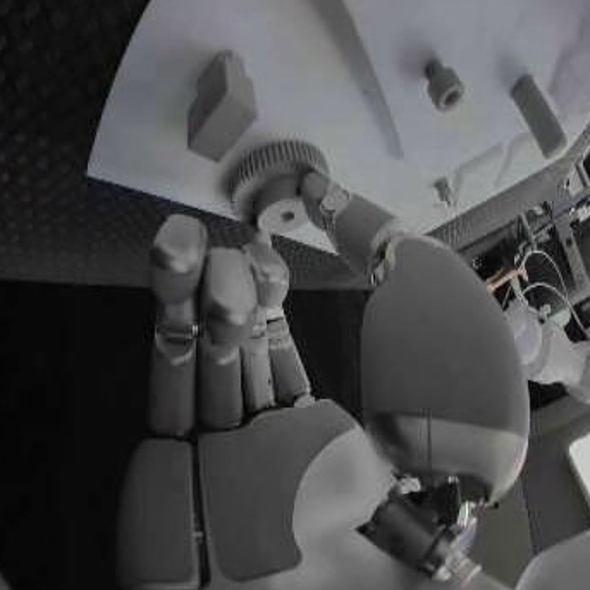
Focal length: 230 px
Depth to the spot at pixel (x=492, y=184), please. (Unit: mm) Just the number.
211

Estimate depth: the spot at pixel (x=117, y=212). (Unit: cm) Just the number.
12.2

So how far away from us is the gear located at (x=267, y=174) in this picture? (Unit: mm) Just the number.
112

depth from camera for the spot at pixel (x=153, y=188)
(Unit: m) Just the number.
0.111

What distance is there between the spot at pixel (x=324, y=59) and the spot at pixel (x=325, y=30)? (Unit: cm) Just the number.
1.1

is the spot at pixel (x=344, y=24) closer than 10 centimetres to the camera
yep

